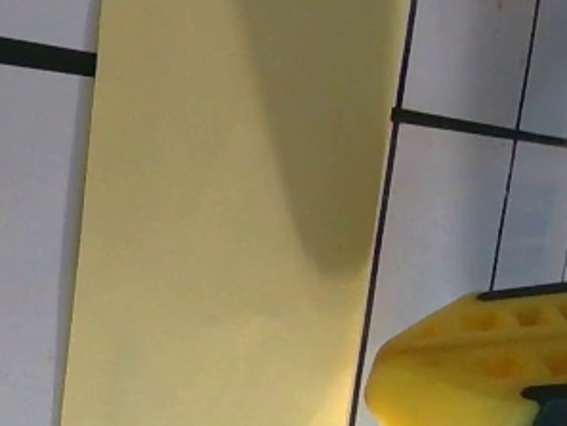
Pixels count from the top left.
From the camera, how far is the paper @ (233, 220)? Give it in cm. Leave out the unit.
16.2

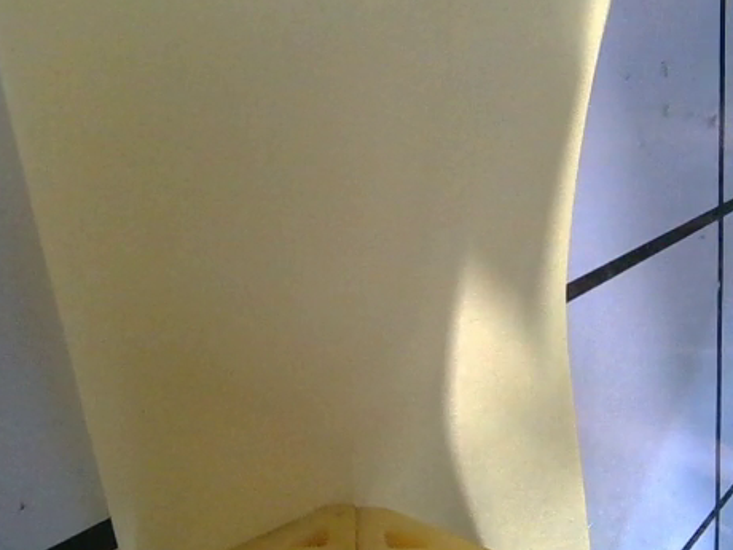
From the camera, how far is the paper @ (313, 243)? Give it in cm. Leave out the unit.
8.3

